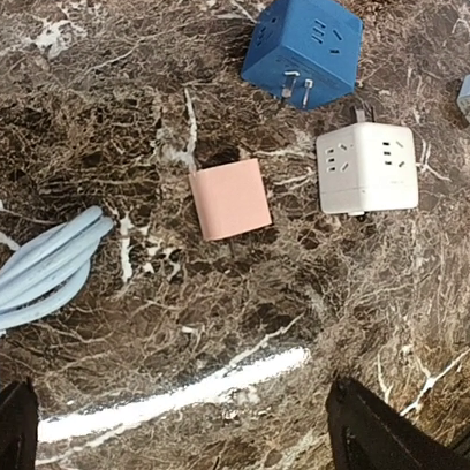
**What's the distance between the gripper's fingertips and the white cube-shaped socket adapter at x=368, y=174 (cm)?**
19.2 cm

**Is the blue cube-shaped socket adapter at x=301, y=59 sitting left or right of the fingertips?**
right

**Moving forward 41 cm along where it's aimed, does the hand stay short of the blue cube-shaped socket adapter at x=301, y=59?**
no

